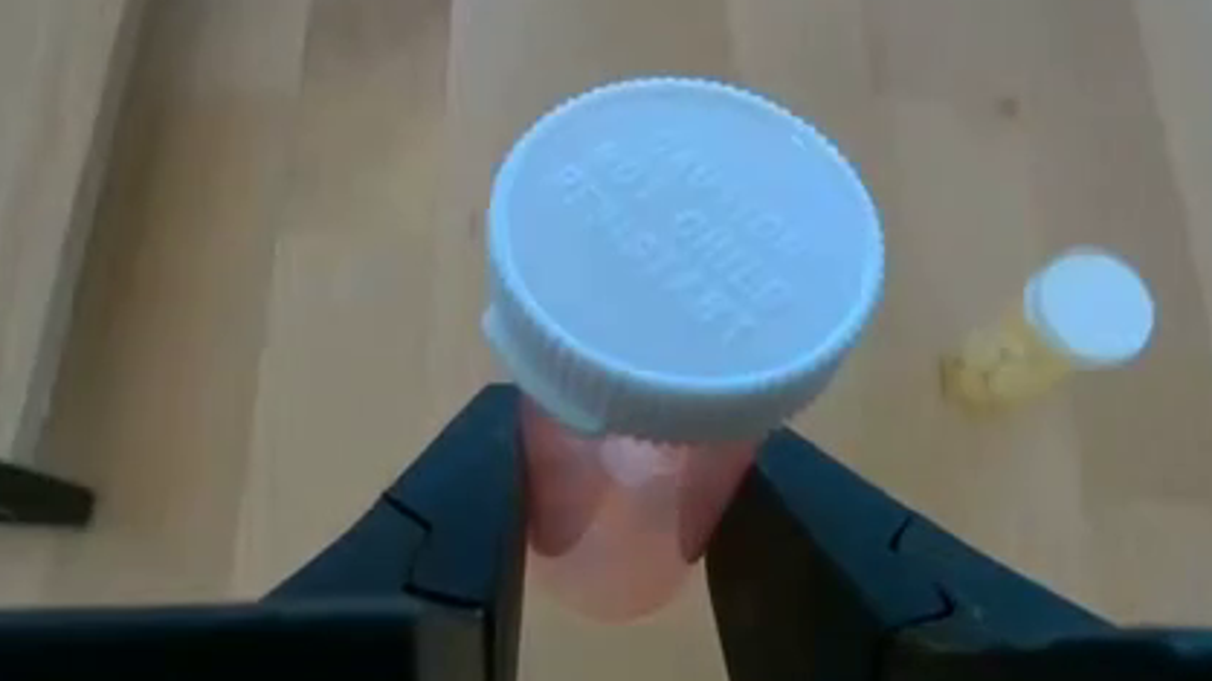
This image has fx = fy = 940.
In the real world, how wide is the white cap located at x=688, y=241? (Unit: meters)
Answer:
Approx. 0.03 m
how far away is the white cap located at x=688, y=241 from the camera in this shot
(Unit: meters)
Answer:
Approx. 0.07 m
